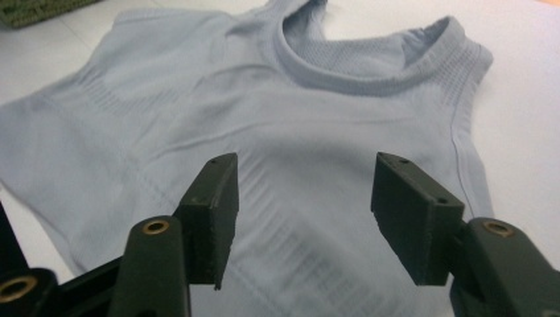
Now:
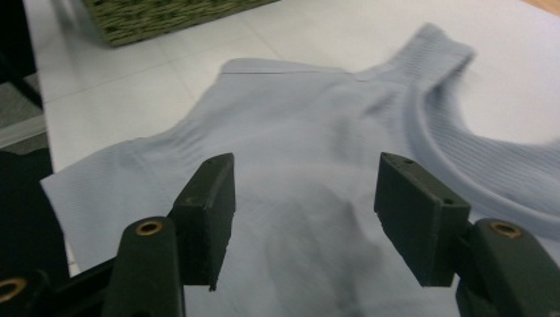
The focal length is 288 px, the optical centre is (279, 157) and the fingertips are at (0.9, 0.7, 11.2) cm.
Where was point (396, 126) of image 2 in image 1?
[266, 46]
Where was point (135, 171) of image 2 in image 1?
[46, 112]
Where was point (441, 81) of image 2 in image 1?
[300, 8]
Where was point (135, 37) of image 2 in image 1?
[37, 17]
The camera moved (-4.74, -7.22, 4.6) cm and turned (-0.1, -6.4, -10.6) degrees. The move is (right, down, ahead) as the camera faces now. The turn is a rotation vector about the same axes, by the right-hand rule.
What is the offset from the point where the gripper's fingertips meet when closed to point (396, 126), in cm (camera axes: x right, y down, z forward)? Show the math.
In image 1: (266, 46)
Lens distortion: small
With the camera's turn undone = (266, 46) rotated by (0.1, 6.4, 10.6) degrees = (319, 47)
Shift in y = 47 - 126 = -79 px
Pixels from centre = 47 - 157 = -110 px
Depth = (focal length * move down - pixels from centre * move ahead) / shift = (288 * (-7.22) - (-110) * 4.6) / (-79) = (-2079.36 - (-506)) / (-79) = -1573.36 / (-79) = 19.9 cm
Right of the camera = (x - centre x) * depth / focal length = (396 - 279) * 19.9 / 288 = 8.1 cm
Down from the camera = (y - centre y) * depth / focal length = (126 - 157) * 19.9 / 288 = -2.1 cm
From the fingertips = (right, down, depth) - fingertips = (8.1, -2.1, 19.9) - (0.9, 0.7, 11.2) = (7.2, -2.8, 8.7) cm
Between the fingers? no
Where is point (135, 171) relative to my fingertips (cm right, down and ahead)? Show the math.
In image 1: (46, 112)
Lens distortion: small
With the camera's turn undone = (46, 112) rotated by (0.1, 6.4, 10.6) degrees = (106, 79)
Shift in y = 79 - 171 = -92 px
Pixels from centre = 79 - 157 = -78 px
Depth = (focal length * move down - pixels from centre * move ahead) / shift = (288 * (-7.22) - (-78) * 4.6) / (-92) = (-2079.36 - (-358.8)) / (-92) = -1720.56 / (-92) = 18.7 cm
Right of the camera = (x - centre x) * depth / focal length = (135 - 279) * 18.7 / 288 = -9.3 cm
Down from the camera = (y - centre y) * depth / focal length = (171 - 157) * 18.7 / 288 = 0.9 cm
From the fingertips = (right, down, depth) - fingertips = (-9.3, 0.9, 18.7) - (0.9, 0.7, 11.2) = (-10.2, 0.2, 7.5) cm
Between the fingers? no
